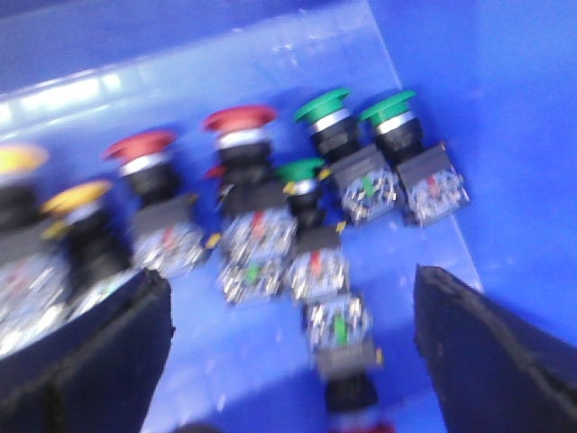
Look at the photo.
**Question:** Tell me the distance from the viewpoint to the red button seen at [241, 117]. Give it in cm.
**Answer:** 21.8 cm

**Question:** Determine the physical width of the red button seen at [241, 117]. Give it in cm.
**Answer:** 1.1 cm

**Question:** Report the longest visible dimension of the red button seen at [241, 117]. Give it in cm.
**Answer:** 3.7 cm

